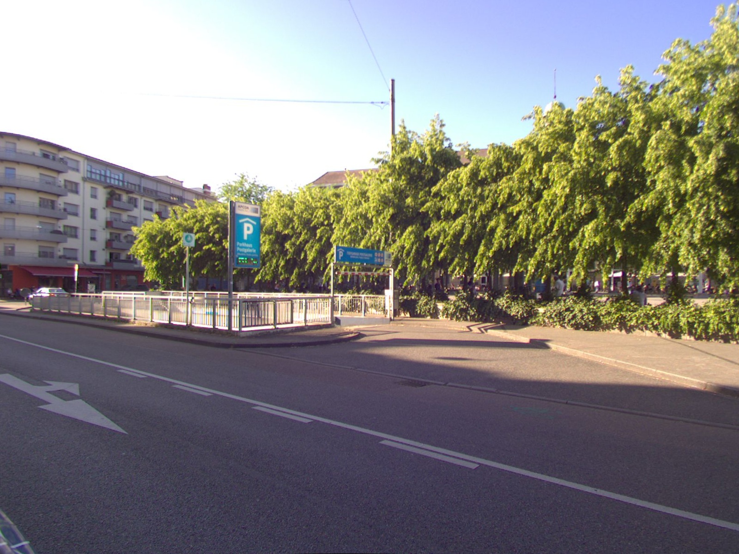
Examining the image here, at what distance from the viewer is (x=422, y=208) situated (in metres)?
20.0

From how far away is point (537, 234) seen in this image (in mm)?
15232

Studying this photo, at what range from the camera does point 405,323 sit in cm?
1894

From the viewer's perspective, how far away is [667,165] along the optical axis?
12094 millimetres

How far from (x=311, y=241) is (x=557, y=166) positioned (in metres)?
16.0

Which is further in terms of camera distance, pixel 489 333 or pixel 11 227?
pixel 11 227

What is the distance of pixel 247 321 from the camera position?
13.4 meters

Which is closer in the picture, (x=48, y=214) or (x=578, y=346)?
(x=578, y=346)

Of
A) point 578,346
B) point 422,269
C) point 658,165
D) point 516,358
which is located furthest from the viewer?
point 422,269

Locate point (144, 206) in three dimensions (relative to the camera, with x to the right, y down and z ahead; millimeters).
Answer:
(-35266, -10780, 70646)

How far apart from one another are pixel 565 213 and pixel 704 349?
19.3ft

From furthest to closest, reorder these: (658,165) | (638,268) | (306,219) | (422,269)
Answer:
1. (306,219)
2. (422,269)
3. (638,268)
4. (658,165)

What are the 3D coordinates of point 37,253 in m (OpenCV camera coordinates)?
(-39.17, -2.74, 52.54)

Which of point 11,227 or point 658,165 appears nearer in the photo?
point 658,165

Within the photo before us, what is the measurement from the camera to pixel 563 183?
42.8ft

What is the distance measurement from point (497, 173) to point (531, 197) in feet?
6.18

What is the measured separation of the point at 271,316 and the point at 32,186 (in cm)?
5237

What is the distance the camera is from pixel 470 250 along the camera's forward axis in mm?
17174

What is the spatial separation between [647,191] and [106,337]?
16.2 meters

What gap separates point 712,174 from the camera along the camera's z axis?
10.7m

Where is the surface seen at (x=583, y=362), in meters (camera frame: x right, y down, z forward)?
(4.37, 1.70, 9.65)

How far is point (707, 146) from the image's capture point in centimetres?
1075

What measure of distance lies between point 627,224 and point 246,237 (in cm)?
1093
